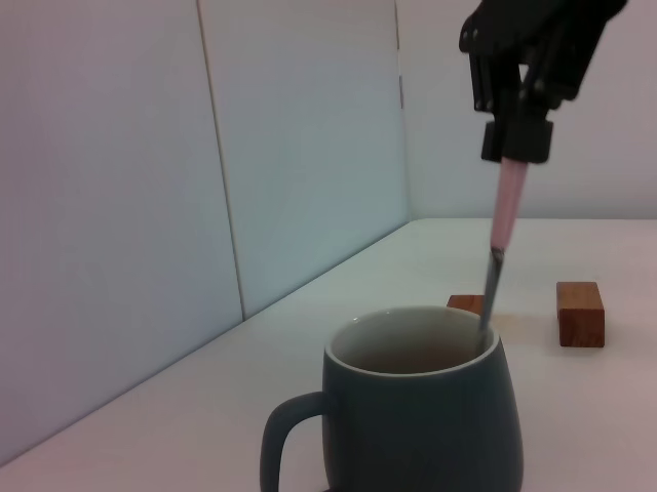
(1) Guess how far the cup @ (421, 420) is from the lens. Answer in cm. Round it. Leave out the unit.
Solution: 25
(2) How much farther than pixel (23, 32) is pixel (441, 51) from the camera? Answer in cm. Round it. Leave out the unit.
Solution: 43
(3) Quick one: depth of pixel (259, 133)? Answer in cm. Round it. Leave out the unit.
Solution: 58
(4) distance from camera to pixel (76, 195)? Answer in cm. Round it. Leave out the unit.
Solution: 42
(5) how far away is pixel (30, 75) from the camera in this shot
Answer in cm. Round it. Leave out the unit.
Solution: 39
